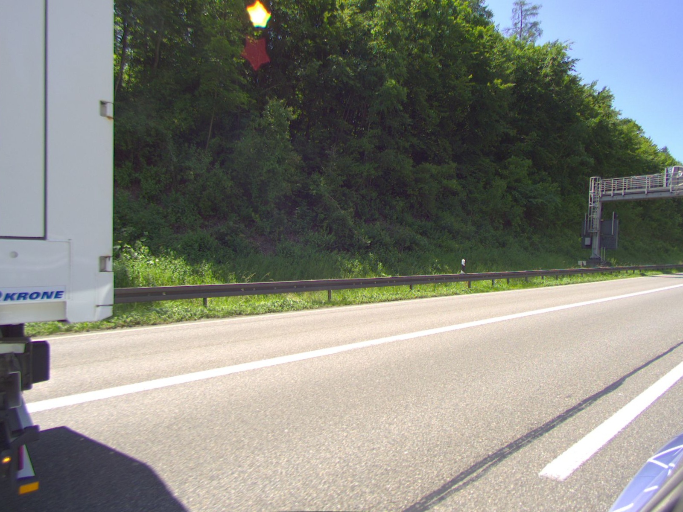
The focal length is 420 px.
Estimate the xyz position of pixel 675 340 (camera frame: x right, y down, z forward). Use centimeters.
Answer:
(589, 143, 779)

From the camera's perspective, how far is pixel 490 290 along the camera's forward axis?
1796 centimetres

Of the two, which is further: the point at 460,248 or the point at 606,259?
the point at 606,259

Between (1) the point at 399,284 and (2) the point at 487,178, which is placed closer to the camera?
(1) the point at 399,284

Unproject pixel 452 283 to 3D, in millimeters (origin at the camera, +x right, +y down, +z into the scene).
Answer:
(5327, 1261, 20603)

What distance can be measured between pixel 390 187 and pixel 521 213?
41.9 ft

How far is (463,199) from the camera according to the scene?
34.8 metres

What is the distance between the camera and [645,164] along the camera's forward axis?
71.2 m

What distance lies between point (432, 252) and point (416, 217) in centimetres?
701

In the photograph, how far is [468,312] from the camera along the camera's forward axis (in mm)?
11095

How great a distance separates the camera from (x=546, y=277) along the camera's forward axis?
24.3 meters

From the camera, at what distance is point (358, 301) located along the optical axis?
12.7 meters

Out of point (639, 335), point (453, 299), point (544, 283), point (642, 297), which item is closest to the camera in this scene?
point (639, 335)

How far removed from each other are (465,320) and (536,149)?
39.4 meters

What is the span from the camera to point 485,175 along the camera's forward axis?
38951 mm

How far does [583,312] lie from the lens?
37.9ft

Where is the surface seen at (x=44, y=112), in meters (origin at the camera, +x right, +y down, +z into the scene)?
(-1.29, -0.60, 1.78)

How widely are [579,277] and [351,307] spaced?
19.3m

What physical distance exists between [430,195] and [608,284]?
37.8 ft

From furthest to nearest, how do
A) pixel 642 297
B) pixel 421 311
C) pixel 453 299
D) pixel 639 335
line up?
pixel 642 297 → pixel 453 299 → pixel 421 311 → pixel 639 335

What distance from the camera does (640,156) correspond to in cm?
6211

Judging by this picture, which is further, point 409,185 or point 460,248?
point 409,185

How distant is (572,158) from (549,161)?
7.18 ft
